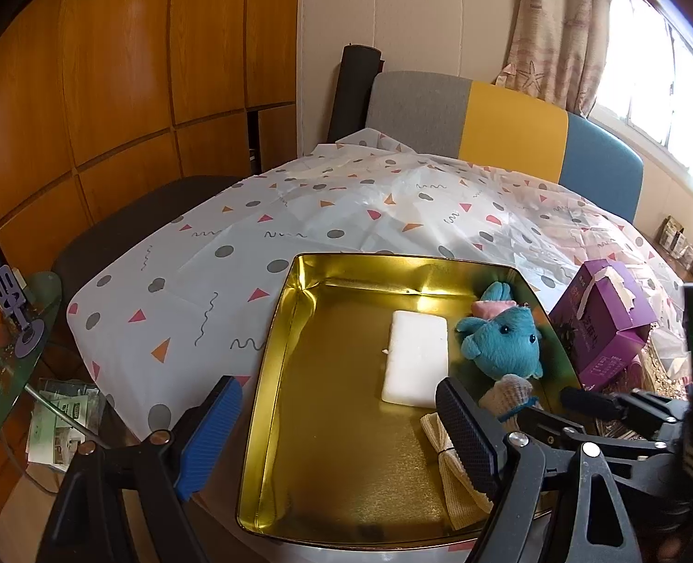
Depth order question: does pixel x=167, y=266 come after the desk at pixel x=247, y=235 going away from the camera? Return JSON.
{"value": false}
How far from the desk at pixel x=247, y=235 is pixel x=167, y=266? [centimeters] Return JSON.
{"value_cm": 14.3}
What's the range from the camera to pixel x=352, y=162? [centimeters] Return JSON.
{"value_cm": 79.3}
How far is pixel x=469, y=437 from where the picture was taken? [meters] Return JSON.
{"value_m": 0.076}
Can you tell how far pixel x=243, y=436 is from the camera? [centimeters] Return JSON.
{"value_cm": 19.9}
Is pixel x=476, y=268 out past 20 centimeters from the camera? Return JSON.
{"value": true}
